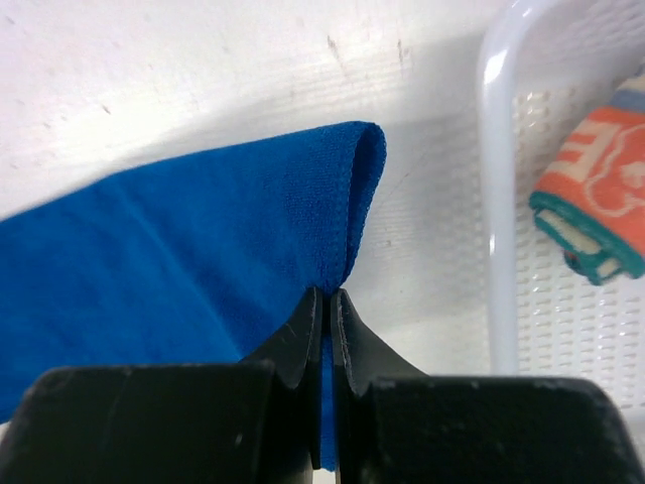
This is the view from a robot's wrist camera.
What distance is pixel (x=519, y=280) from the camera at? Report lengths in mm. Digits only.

287

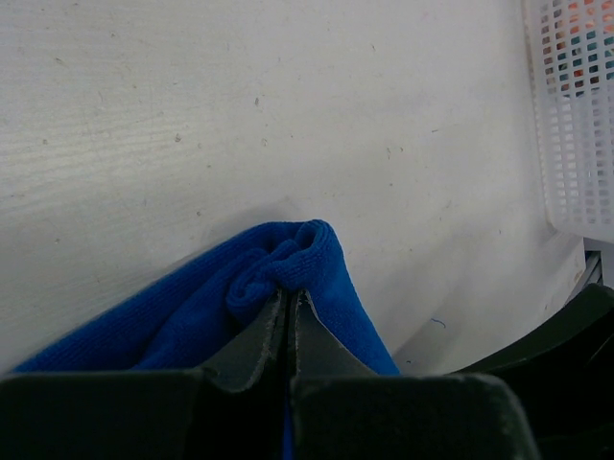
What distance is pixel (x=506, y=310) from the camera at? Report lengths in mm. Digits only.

369

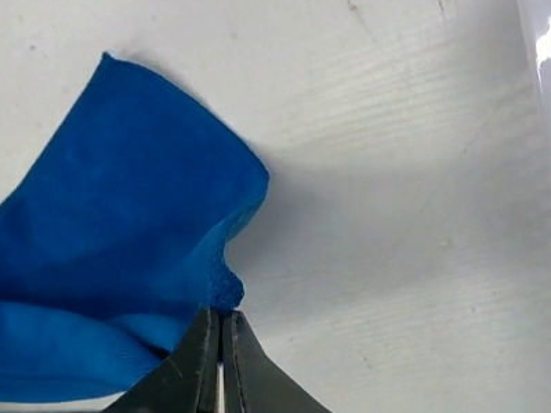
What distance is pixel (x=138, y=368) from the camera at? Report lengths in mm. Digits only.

296

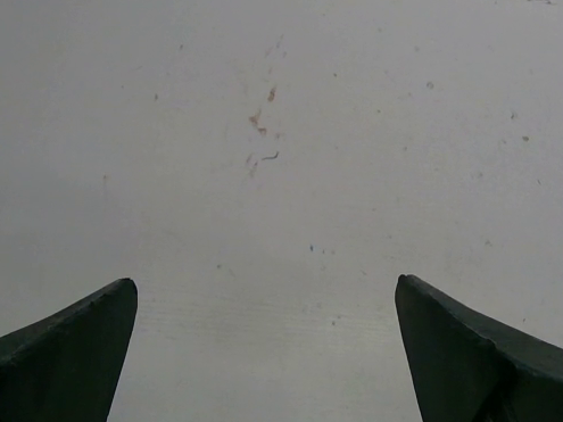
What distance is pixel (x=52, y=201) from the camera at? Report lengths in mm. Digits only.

364

